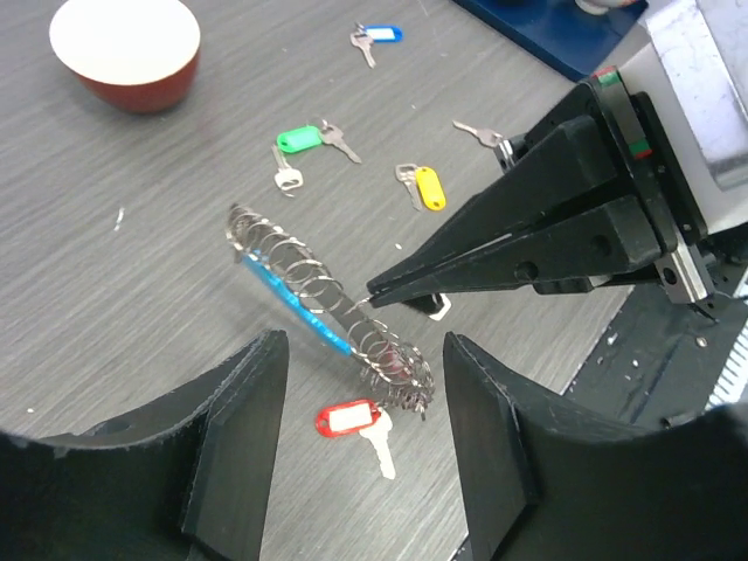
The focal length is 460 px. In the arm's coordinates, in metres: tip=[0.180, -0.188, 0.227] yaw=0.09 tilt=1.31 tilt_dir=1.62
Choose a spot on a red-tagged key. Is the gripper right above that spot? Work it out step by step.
Red-tagged key: pixel (341, 420)
Where the gripper would land: (324, 426)
Gap right in the image: about 0.013 m
Gap up in the image: about 0.006 m
Image right, in the arm's axes = (cos(yaw), sin(yaw)) = (cos(0.09), sin(0.09)) = (0.996, 0.090)
Image up, in the arm's axes = (-sin(yaw), cos(yaw)) = (-0.090, 0.996)
Move = gap right * image right + gap up * image up = 0.013 * (0.996, 0.090) + 0.006 * (-0.090, 0.996) = (0.012, 0.007) m
Target = tip + move = (0.180, -0.188) + (0.012, 0.007) = (0.192, -0.181) m
Length of the move = sqrt(0.012^2 + 0.007^2) = 0.014 m
Lined up (within 0.02 m)? 0.014 < 0.02, so yes
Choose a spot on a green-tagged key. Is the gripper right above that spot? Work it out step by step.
Green-tagged key: pixel (295, 140)
Where the gripper would land: (324, 426)
Gap right in the image: about -0.040 m
Gap up in the image: about 0.261 m
Image right, in the arm's axes = (cos(yaw), sin(yaw)) = (cos(0.09), sin(0.09)) = (0.996, 0.090)
Image up, in the arm's axes = (-sin(yaw), cos(yaw)) = (-0.090, 0.996)
Move = gap right * image right + gap up * image up = -0.040 * (0.996, 0.090) + 0.261 * (-0.090, 0.996) = (-0.063, 0.256) m
Target = tip + move = (0.180, -0.188) + (-0.063, 0.256) = (0.117, 0.068) m
Length of the move = sqrt((-0.063)^2 + 0.256^2) = 0.264 m
Lined up (within 0.02 m)? 0.264 >= 0.02, so no
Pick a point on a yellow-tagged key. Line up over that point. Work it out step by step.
Yellow-tagged key: pixel (427, 180)
Where the gripper would land: (324, 426)
Gap right in the image: about 0.089 m
Gap up in the image: about 0.230 m
Image right, in the arm's axes = (cos(yaw), sin(yaw)) = (cos(0.09), sin(0.09)) = (0.996, 0.090)
Image up, in the arm's axes = (-sin(yaw), cos(yaw)) = (-0.090, 0.996)
Move = gap right * image right + gap up * image up = 0.089 * (0.996, 0.090) + 0.230 * (-0.090, 0.996) = (0.068, 0.237) m
Target = tip + move = (0.180, -0.188) + (0.068, 0.237) = (0.248, 0.049) m
Length of the move = sqrt(0.068^2 + 0.237^2) = 0.247 m
Lined up before moving (within 0.02 m)? 0.247 >= 0.02, so no
